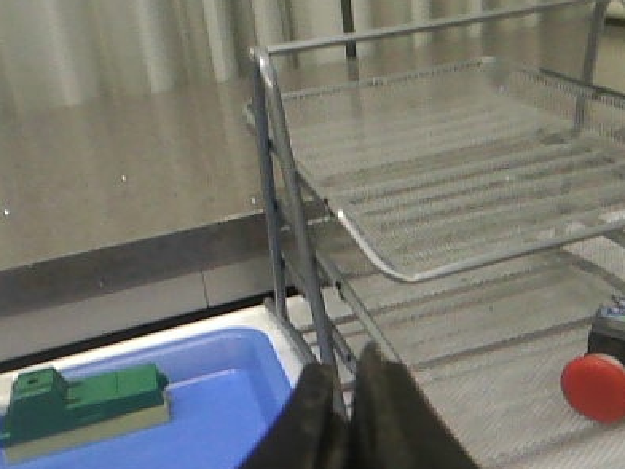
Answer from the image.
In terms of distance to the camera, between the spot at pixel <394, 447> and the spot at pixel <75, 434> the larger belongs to the spot at pixel <75, 434>.
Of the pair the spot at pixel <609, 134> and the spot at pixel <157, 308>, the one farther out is the spot at pixel <157, 308>.
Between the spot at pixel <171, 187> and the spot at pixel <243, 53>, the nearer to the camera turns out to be the spot at pixel <171, 187>.
